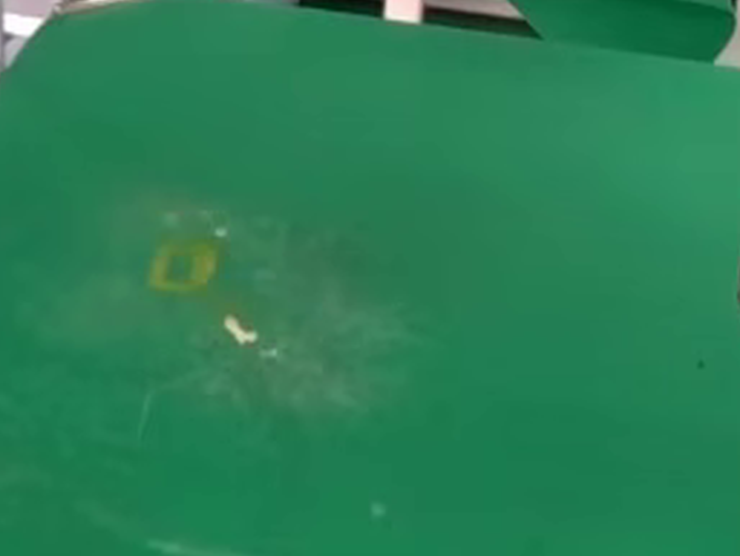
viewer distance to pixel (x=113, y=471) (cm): 52.2
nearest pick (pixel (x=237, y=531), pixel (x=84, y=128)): pixel (x=237, y=531)
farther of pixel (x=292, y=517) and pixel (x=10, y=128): pixel (x=10, y=128)
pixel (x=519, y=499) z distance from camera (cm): 53.7
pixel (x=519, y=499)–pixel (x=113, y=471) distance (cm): 16.8
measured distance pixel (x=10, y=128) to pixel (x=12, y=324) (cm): 17.4
